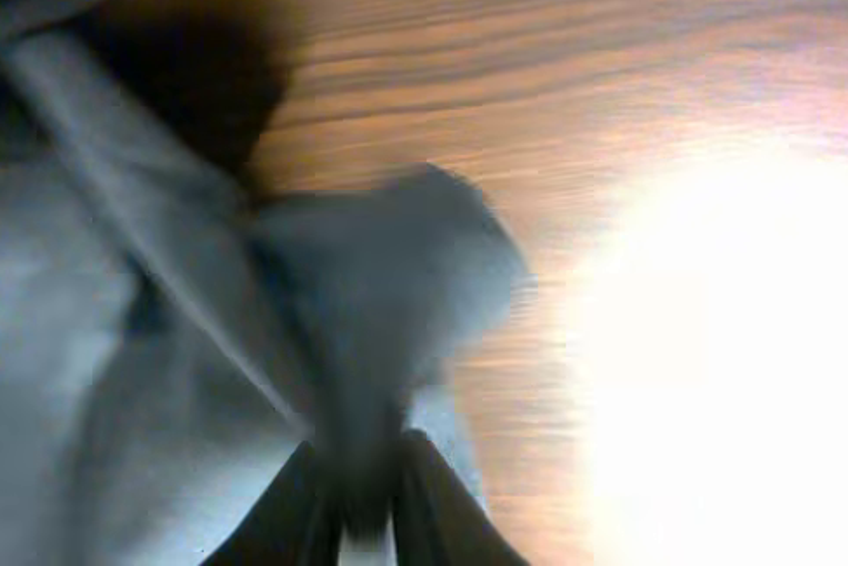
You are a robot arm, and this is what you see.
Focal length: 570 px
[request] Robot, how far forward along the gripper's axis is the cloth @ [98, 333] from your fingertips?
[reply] 13.0 centimeters
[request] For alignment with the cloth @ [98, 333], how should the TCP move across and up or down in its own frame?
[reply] left 11.4 centimeters; down 6.0 centimeters
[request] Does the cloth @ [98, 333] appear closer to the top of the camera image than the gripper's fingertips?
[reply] yes
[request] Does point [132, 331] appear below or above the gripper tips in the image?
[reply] above
